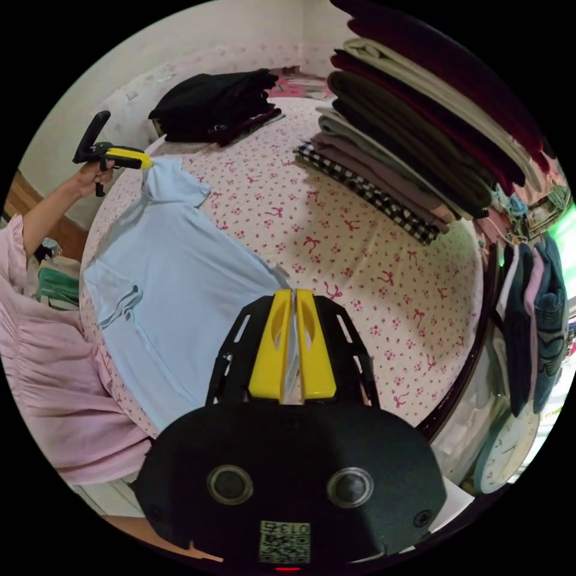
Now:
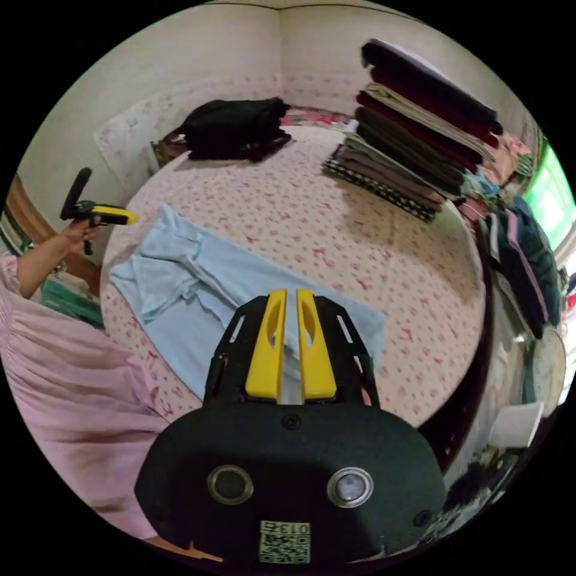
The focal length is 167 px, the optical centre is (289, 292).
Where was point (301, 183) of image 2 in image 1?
[260, 177]
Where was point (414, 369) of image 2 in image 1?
hidden
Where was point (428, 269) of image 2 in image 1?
[395, 316]
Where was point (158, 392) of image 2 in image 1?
[115, 385]
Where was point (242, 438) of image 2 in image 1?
on the gripper
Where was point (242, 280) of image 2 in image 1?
[165, 306]
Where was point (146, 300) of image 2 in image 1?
[105, 307]
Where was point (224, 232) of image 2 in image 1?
[163, 245]
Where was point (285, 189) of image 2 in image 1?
[238, 186]
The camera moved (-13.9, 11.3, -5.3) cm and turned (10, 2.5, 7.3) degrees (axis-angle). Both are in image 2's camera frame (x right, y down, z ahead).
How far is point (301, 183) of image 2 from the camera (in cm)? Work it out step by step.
Same point in image 1: (260, 177)
Lens distortion: too large to triangulate
Estimated depth ≈ 40.0 cm
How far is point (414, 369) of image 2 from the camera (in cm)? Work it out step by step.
Same point in image 1: hidden, so can't triangulate
Estimated depth ≈ 21.7 cm
